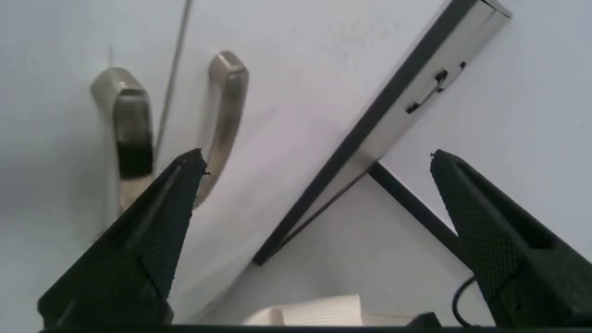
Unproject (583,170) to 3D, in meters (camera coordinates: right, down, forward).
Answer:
(0.773, 0.001, 0.782)

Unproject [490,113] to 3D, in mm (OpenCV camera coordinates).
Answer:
(562, -162, 842)

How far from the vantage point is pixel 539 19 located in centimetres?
70.7

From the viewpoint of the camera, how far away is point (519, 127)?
81.8 centimetres

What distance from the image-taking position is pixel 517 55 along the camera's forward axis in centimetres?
75.6

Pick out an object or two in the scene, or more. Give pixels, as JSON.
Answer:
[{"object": "handles", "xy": [221, 111]}]

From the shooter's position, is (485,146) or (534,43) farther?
(485,146)

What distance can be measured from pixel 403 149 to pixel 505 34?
0.421m

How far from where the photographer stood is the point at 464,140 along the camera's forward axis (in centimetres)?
90.8

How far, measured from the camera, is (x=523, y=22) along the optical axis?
2.373 ft

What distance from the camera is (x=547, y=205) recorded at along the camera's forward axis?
0.854 metres

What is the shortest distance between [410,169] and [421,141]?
11.0 cm

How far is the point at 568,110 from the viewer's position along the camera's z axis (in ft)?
2.461

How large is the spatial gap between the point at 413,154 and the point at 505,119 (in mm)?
280

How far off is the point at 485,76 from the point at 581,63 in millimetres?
196

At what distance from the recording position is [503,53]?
769mm
